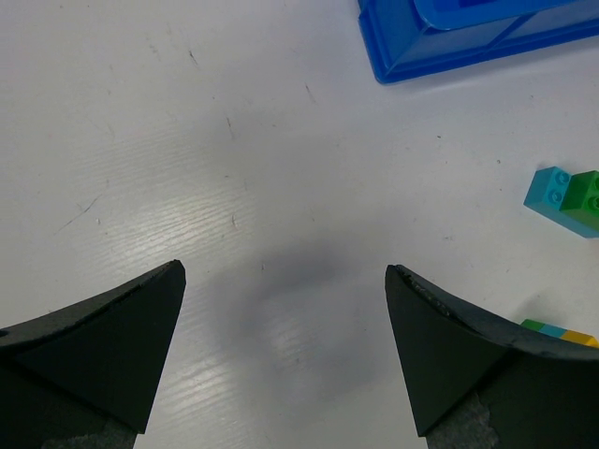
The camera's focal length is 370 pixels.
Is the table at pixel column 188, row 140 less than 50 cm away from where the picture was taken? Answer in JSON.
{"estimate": true}
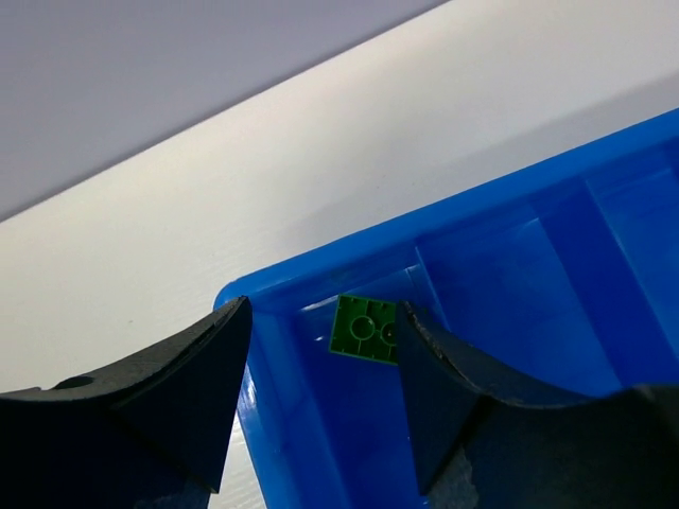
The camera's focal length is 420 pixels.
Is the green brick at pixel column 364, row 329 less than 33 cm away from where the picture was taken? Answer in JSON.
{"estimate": true}
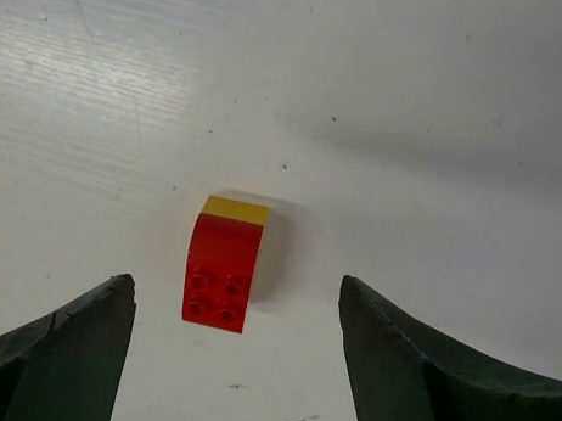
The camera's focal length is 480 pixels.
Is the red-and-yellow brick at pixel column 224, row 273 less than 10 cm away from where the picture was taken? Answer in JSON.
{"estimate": false}
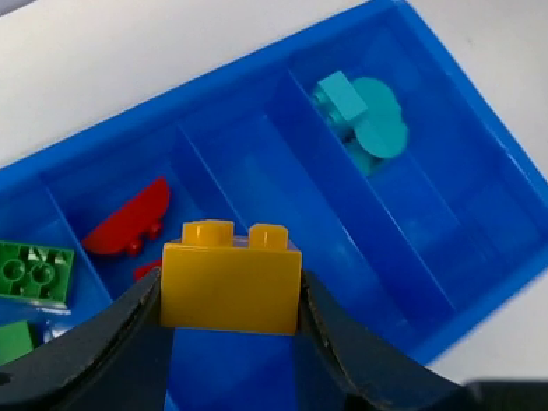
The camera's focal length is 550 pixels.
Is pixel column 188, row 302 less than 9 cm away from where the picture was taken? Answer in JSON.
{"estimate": false}
